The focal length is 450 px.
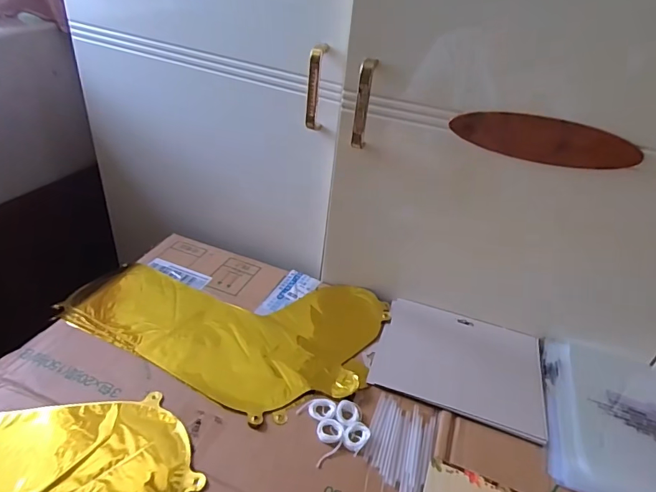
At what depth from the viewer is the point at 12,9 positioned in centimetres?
89.2

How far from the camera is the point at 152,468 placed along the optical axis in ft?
1.398

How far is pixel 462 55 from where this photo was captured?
718 mm

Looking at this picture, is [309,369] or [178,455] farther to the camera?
[309,369]

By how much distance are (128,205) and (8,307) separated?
0.937 feet

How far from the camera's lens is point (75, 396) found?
479 mm

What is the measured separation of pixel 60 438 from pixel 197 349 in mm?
165

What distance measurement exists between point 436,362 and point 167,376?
329 millimetres

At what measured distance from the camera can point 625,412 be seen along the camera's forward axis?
52.2 centimetres

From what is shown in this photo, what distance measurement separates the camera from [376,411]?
0.500 metres

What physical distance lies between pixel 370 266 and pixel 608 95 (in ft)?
1.366

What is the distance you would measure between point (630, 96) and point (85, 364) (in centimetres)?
78.3

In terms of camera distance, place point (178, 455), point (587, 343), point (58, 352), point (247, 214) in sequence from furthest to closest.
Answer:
point (247, 214) → point (587, 343) → point (58, 352) → point (178, 455)

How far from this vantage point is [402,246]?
0.686 m

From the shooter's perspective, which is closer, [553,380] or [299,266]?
[553,380]

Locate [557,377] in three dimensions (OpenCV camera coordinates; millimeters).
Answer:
(289, 165, 564)

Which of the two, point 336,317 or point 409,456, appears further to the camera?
point 336,317

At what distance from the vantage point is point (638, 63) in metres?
0.600

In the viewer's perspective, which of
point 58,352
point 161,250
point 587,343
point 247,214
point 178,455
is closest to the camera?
point 178,455

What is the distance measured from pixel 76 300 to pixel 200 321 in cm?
18.7

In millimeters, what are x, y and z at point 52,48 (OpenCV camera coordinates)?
(-588, -421, 955)

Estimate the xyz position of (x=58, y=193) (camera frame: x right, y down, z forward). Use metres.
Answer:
(-0.559, -0.109, 0.926)

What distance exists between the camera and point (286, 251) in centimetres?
102.3
